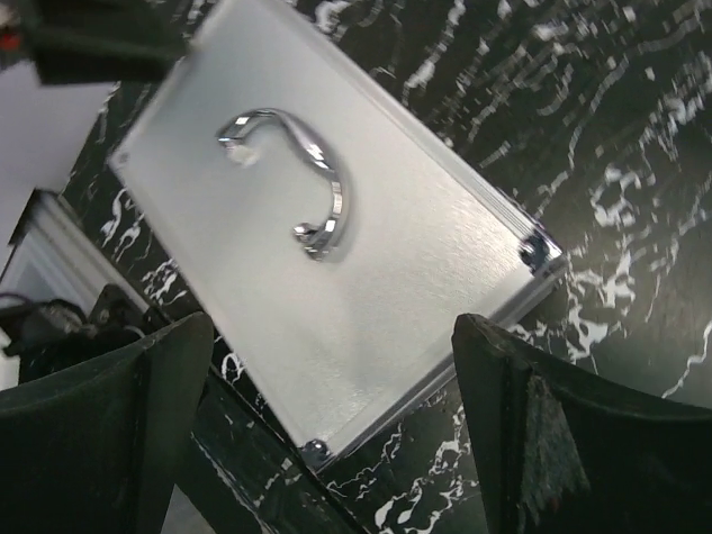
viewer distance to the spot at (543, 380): 85mm.
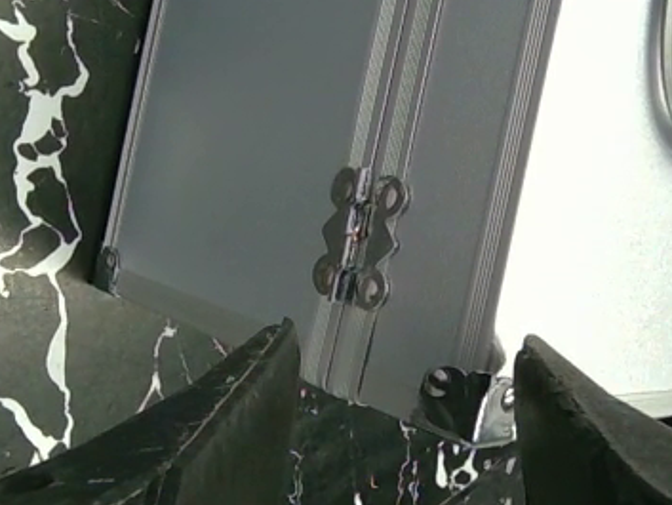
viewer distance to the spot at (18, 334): 247mm.
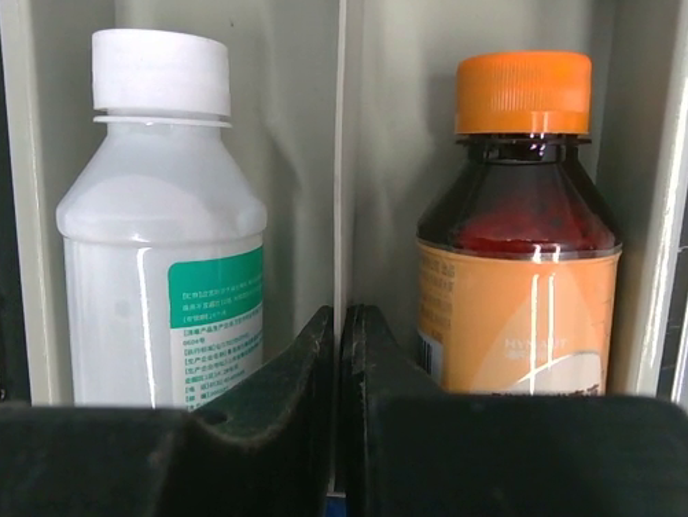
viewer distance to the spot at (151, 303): 110mm.
